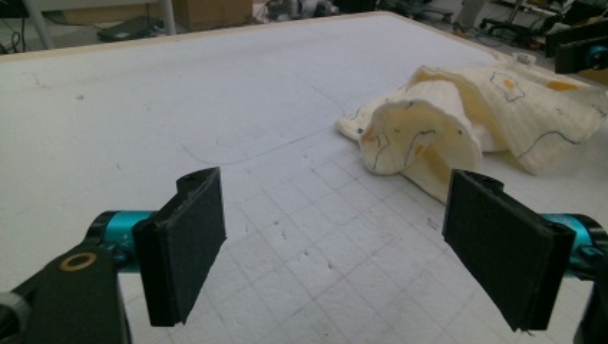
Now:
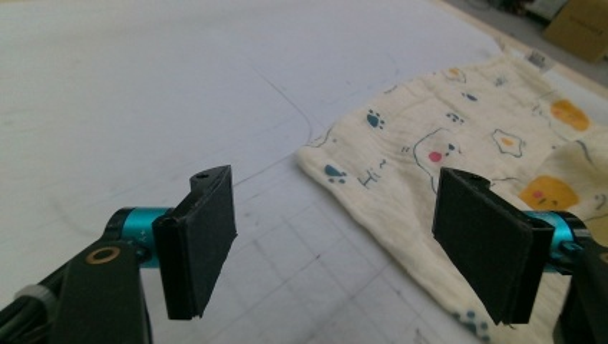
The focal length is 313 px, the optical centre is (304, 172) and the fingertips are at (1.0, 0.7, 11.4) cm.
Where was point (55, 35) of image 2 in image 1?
[163, 63]
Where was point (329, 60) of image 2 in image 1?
[353, 70]
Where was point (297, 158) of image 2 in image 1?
[338, 125]
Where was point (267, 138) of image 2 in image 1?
[314, 116]
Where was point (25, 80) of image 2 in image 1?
[151, 87]
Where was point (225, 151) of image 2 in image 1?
[286, 123]
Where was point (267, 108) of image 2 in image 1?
[311, 99]
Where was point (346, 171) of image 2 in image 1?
[372, 132]
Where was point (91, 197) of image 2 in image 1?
[205, 145]
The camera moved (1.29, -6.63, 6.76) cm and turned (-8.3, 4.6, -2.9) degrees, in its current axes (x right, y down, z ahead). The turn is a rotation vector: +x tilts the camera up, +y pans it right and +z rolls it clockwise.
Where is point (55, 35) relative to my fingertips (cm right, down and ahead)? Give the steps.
Same point in image 1: (163, 63)
Lens distortion: small
Corrected for the turn = (163, 63) rotated by (8.3, -4.6, 2.9) degrees = (128, -6)
Shift in x = 128 − 55 = 73 px
Pixels from centre = 128 − 304 = -176 px
Depth = (focal length × move right − pixels from centre × move ahead) / shift = (313 × 1.29 − (-176) × 6.76) / 73 = (403.77 − (-1189.76)) / 73 = 1593.53 / 73 = 21.8 cm
Right of the camera ≈ -17.6 cm
Down from the camera ≈ -9.7 cm
Offset = (right, down, depth) − fingertips = (-17.6, -9.7, 21.8) − (1.0, 0.7, 11.4) = (-18.6, -10.4, 10.4) cm
Would closing now pinch that exact spot? no
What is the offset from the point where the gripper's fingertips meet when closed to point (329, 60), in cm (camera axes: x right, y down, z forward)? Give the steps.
Same point in image 1: (353, 70)
Lens distortion: small
Corrected for the turn = (353, 70) rotated by (8.3, -4.6, 2.9) degrees = (336, 21)
Shift in y = 21 − 60 = -39 px
Pixels from centre = 21 − 172 = -151 px
Depth = (focal length × move down − pixels from centre × move ahead) / shift = (313 × (-6.63) − (-151) × 6.76) / (-39) = (-2075.19 − (-1020.76)) / (-39) = -1054.43 / (-39) = 27.0 cm
Right of the camera = (x − centre x) × depth / focal length = (329 − 304) × 27.0 / 313 = 2.2 cm
Down from the camera = (y − centre y) × depth / focal length = (60 − 172) × 27.0 / 313 = -9.7 cm
Offset = (right, down, depth) − fingertips = (2.2, -9.7, 27.0) − (1.0, 0.7, 11.4) = (1.2, -10.4, 15.6) cm
Would closing now pinch that exact spot? no
